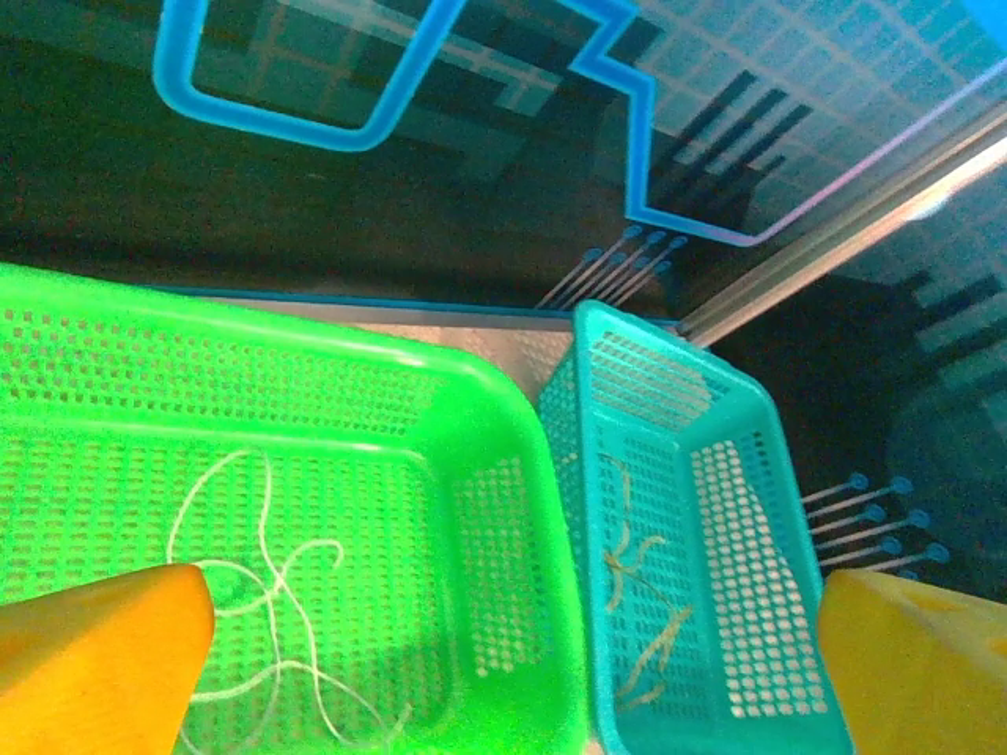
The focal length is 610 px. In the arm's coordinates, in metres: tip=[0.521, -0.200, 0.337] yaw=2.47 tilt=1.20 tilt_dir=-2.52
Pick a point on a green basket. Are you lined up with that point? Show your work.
Green basket: pixel (496, 504)
Going straight down, the gripper lands at: (151, 747)
Offset right in the image ~ 0.164 m
Offset up in the image ~ 0.154 m
Image right, in the arm's axes = (cos(yaw), sin(yaw)) = (cos(2.47), sin(2.47)) = (-0.783, 0.622)
Image up, in the arm's axes = (-sin(yaw), cos(yaw)) = (-0.622, -0.783)
Move = offset right * image right + offset up * image up = 0.164 * (-0.783, 0.622) + 0.154 * (-0.622, -0.783) = (-0.224, -0.019) m
Target = tip + move = (0.521, -0.200) + (-0.224, -0.019) = (0.297, -0.219) m
Distance to move = sqrt((-0.224)**2 + (-0.019)**2) = 0.225 m
Lined up (within 0.02 m)? 0.225 >= 0.02, so no
